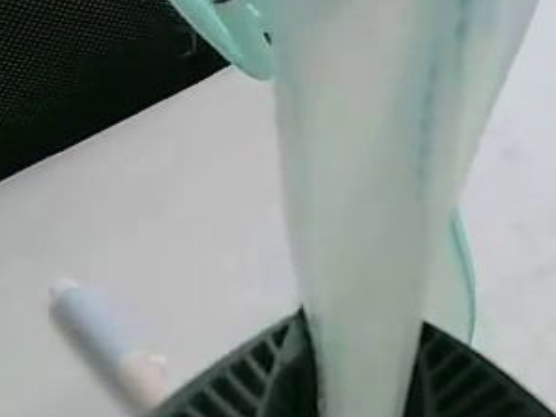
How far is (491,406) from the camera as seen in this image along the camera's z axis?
0.11 m

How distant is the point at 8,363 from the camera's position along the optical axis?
1.073 ft

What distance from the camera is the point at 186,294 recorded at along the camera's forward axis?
12.44 inches

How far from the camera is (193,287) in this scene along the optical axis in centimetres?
31.7

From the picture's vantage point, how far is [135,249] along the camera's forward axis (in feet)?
1.13

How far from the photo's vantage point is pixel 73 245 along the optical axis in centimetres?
36.2

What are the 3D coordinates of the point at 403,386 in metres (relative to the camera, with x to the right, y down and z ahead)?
(0.019, 0.027, 0.126)

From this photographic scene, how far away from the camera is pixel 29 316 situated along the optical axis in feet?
1.12

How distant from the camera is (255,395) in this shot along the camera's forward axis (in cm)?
11.3

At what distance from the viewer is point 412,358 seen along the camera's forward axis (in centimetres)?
12.5
